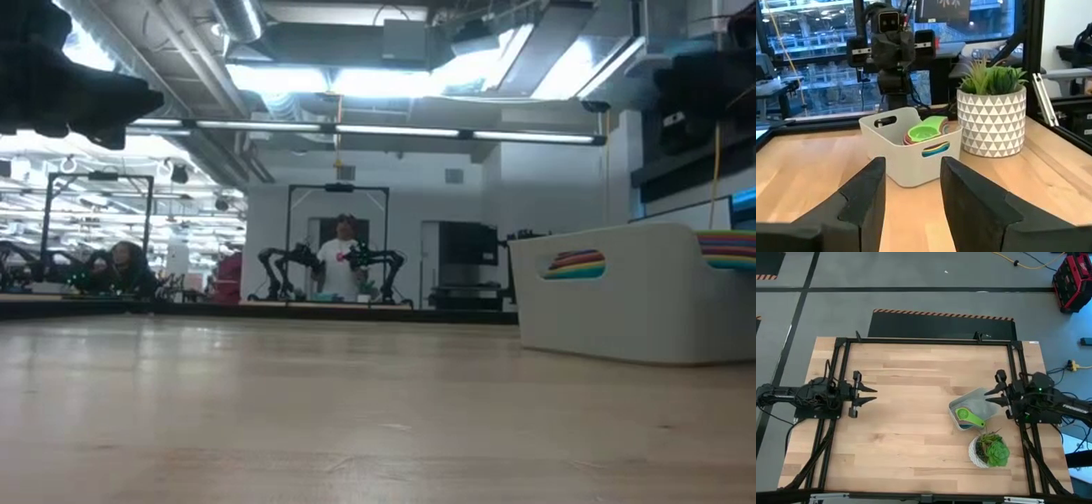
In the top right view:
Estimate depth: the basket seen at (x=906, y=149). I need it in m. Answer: 0.434 metres.
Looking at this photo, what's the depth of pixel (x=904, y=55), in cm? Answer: 54.9 centimetres.
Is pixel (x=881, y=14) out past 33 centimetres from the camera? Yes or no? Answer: Yes.
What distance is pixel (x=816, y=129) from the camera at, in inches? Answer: 29.3 inches.
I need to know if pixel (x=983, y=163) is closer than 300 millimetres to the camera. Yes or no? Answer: No.
